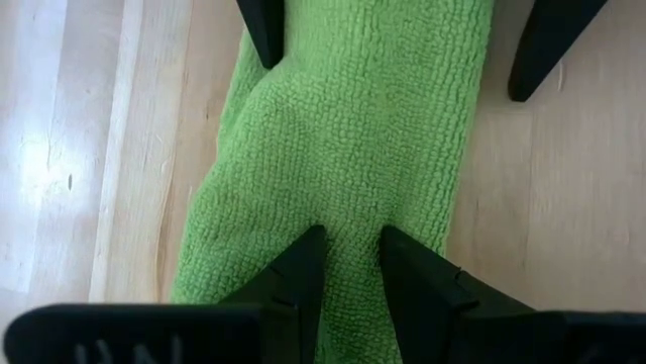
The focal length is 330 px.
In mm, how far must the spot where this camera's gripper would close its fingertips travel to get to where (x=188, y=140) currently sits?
89

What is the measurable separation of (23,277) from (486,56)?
9.82 inches

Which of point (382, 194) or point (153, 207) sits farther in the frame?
point (153, 207)

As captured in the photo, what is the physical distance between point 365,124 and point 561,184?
6.0cm

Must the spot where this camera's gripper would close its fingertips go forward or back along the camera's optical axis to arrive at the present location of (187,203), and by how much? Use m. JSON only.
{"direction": "forward", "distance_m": 0.032}

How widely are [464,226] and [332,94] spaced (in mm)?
59

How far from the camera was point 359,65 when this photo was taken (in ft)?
0.33

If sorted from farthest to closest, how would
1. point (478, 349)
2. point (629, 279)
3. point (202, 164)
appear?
1. point (202, 164)
2. point (629, 279)
3. point (478, 349)

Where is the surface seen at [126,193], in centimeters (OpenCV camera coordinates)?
(-9.6, 0.4, 15.6)

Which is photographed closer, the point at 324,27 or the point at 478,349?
the point at 478,349

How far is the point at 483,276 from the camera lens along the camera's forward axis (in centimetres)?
10.1

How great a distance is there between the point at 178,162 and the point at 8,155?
131 millimetres

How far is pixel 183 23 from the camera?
151 millimetres

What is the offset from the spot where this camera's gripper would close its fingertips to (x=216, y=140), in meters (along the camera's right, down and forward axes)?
(-0.057, -0.038, 0.030)

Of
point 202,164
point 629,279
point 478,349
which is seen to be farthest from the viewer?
point 202,164

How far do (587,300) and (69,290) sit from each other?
220 mm

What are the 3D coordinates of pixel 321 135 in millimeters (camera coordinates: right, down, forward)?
(-1, -15, 102)

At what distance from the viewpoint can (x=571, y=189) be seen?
0.09 m

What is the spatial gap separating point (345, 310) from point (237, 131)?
6.7 cm

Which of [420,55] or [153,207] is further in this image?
[153,207]

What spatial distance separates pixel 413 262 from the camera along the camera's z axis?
0.08 metres

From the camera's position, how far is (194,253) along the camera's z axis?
10.4cm

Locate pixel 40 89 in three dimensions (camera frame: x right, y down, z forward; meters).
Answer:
(-0.164, -0.055, 0.186)

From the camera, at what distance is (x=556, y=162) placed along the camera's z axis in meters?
0.10

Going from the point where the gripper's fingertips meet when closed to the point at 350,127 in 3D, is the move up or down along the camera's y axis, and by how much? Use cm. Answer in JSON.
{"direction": "up", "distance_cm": 3.7}

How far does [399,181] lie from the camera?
0.10m

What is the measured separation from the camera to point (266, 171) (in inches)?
4.05
